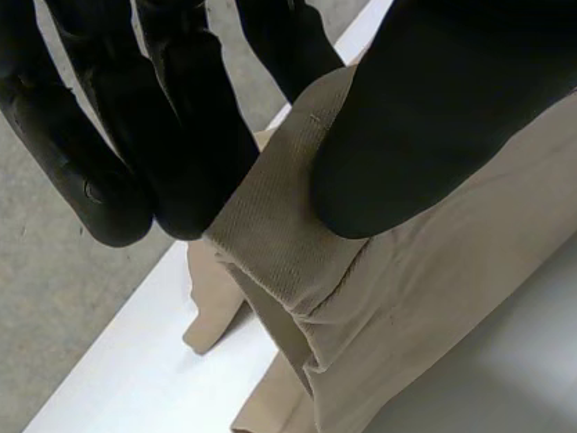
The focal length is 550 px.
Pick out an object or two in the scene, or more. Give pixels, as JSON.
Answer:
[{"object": "trousers", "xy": [455, 269]}]

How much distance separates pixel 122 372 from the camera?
20.80 inches

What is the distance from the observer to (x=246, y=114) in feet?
2.348

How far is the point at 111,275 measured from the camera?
2.174ft

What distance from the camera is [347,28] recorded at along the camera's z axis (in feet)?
2.486

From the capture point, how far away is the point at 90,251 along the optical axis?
2.122 ft

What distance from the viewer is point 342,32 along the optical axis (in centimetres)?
75.8

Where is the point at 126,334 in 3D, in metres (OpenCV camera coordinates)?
(-0.182, 0.132, 0.592)

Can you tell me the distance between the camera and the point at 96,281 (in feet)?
2.149

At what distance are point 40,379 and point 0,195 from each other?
23.2 cm

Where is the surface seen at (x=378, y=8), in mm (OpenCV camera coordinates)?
(113, -264, 716)

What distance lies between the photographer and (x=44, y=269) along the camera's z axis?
2.056ft
